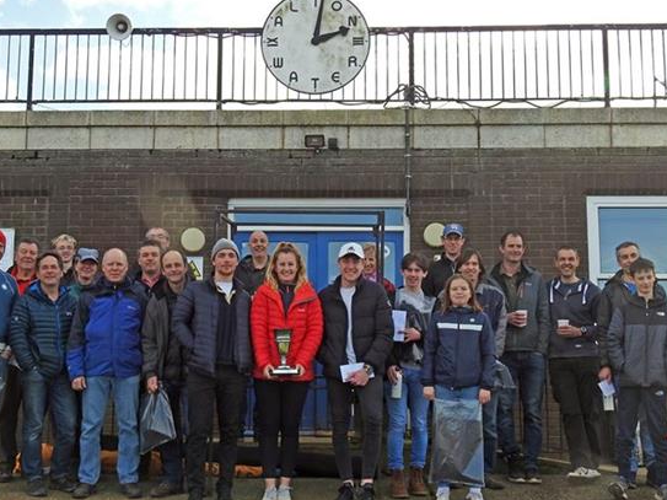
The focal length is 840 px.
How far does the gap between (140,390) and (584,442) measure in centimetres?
369

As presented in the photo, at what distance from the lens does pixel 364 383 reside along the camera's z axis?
606cm

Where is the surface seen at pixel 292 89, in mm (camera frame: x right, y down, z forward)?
(-448, -1767, 9273)

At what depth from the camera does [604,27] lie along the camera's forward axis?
944 cm

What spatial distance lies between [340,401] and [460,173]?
146 inches

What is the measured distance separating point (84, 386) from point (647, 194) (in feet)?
20.2

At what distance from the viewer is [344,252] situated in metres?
6.29

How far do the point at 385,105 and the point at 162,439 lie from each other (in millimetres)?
4696

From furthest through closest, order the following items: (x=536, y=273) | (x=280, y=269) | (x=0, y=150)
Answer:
(x=0, y=150), (x=536, y=273), (x=280, y=269)

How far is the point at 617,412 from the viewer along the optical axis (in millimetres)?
6728

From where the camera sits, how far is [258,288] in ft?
20.7

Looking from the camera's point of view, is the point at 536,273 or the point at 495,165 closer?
the point at 536,273

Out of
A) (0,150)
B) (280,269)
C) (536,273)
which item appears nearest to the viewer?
(280,269)

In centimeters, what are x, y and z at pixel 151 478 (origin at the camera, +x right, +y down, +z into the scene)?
(-153, 192, 699)

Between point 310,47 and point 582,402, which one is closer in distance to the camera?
point 582,402

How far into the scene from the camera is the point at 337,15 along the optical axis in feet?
30.6

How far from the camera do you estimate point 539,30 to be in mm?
9410

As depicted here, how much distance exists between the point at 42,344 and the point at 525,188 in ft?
17.2

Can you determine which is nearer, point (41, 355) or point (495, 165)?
point (41, 355)

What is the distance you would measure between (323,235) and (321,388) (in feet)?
5.79

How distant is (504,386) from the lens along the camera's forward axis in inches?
267

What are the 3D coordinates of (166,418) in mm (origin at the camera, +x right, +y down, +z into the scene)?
(-1236, 1246, 6166)

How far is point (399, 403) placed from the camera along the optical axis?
254 inches
